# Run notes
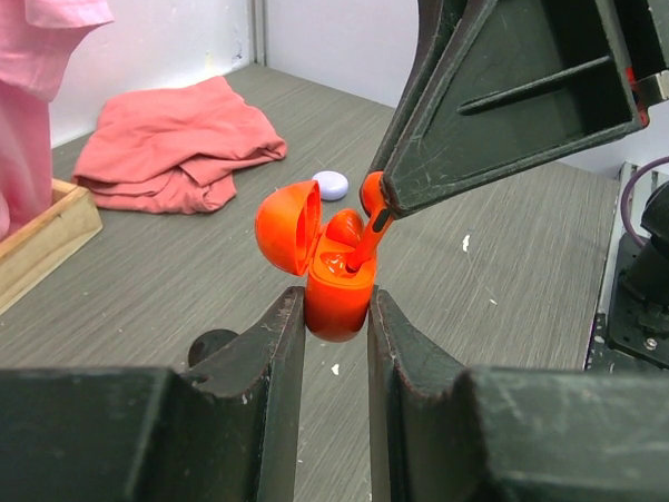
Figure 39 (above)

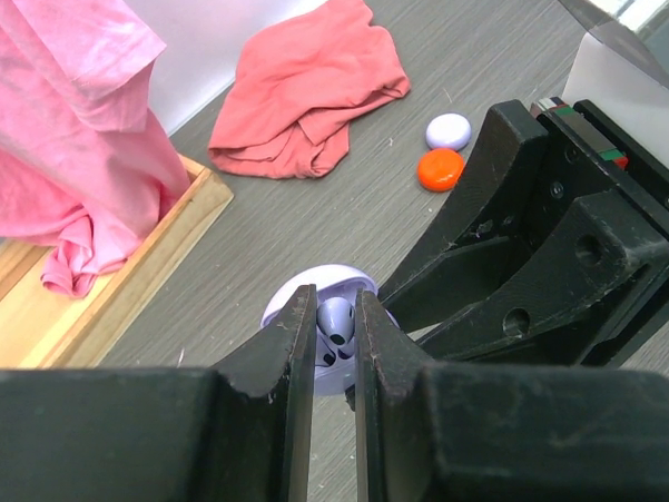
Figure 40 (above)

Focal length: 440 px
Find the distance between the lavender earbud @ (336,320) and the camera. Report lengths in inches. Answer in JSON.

{"value_in": 5.8}

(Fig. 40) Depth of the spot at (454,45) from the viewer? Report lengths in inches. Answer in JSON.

{"value_in": 22.2}

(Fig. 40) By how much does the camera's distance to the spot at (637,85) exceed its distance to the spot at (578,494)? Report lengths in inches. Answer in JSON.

{"value_in": 3.4}

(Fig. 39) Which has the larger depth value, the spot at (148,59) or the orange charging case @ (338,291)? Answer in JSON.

{"value": "spot at (148,59)"}

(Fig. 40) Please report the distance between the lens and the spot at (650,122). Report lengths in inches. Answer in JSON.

{"value_in": 4.6}

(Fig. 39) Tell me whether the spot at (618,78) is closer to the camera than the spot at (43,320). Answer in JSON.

{"value": true}

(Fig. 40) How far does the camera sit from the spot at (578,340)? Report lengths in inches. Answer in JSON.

{"value_in": 5.4}

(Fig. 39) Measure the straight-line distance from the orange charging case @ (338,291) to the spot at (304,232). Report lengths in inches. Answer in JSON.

{"value_in": 0.8}

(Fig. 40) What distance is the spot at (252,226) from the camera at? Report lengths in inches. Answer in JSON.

{"value_in": 20.6}

